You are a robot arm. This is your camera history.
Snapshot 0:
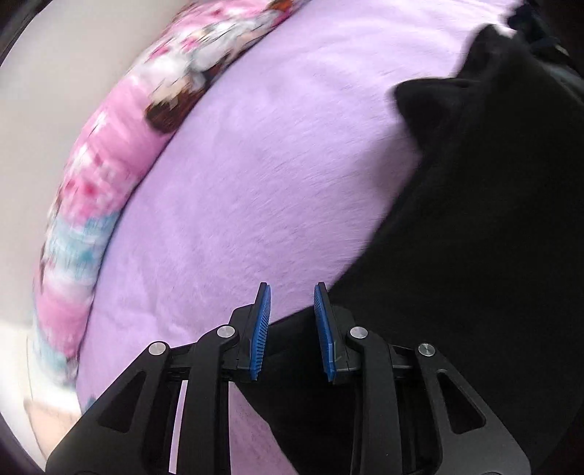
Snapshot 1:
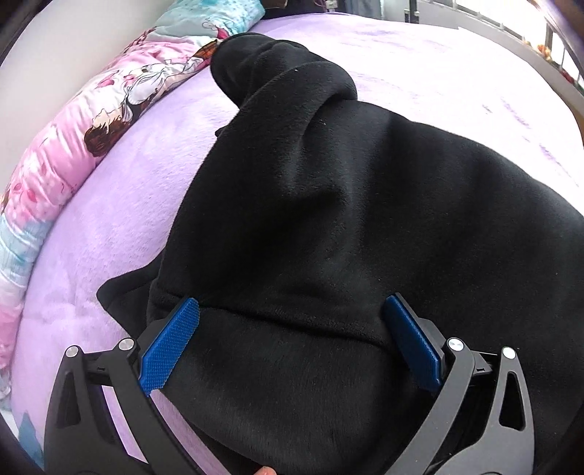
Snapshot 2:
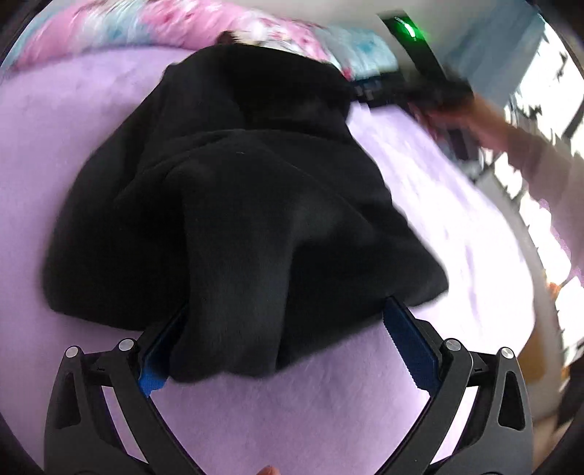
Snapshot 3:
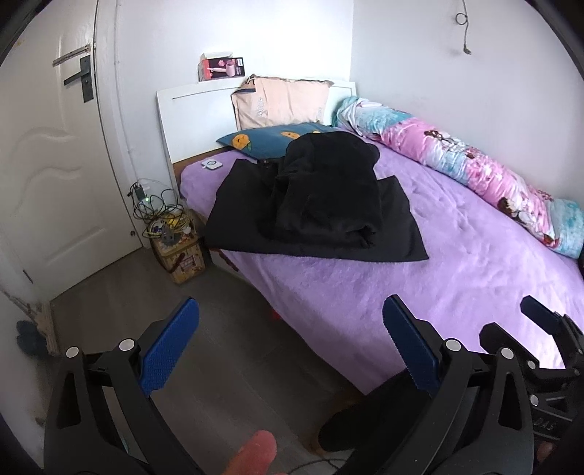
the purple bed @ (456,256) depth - 0.537 metres
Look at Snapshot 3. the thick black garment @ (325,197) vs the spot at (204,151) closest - the thick black garment @ (325,197)
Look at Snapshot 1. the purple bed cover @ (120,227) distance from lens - 0.238 metres
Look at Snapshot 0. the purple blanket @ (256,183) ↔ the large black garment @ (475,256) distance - 0.192 metres
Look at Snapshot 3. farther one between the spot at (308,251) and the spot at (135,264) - the spot at (135,264)
